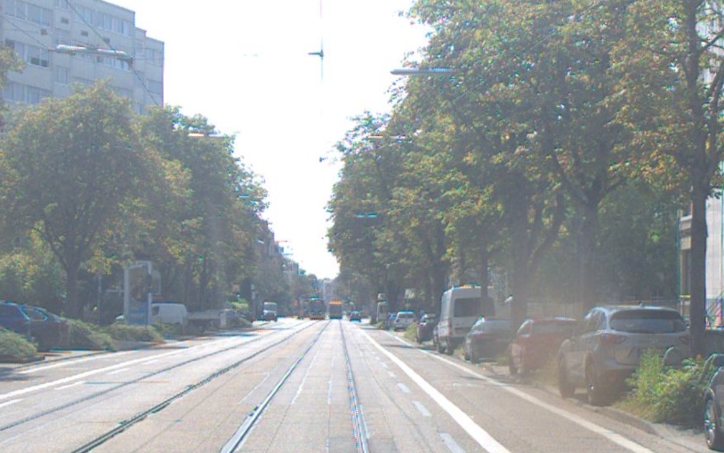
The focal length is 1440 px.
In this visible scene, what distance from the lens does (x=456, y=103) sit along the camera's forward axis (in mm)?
37657

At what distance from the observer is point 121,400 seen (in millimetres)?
22727

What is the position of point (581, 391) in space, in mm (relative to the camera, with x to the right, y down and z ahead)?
(4210, 3008, 27337)

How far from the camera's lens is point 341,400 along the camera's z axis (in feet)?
77.0

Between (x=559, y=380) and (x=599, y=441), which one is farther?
(x=559, y=380)

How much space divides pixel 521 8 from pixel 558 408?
10.7 meters

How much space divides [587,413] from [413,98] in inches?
717

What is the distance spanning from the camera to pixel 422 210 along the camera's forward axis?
61.7 metres

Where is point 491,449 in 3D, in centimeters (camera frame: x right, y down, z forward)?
(141, 233, 1560)

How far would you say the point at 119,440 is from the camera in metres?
16.2

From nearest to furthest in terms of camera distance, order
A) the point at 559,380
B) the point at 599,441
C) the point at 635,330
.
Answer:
1. the point at 599,441
2. the point at 635,330
3. the point at 559,380

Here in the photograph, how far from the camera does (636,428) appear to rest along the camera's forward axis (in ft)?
63.1

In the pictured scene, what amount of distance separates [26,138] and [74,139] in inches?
100

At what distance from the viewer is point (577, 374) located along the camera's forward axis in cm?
2427

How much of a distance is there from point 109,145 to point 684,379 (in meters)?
46.8

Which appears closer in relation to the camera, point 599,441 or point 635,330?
point 599,441

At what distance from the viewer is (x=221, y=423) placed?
1841 centimetres

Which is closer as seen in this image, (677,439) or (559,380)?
(677,439)

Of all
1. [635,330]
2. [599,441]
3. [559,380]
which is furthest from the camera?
[559,380]

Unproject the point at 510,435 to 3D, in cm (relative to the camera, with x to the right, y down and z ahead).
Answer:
(182, 243, 1739)

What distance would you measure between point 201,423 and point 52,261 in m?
46.9

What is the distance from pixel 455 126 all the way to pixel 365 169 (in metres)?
28.4

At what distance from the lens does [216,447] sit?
50.6ft
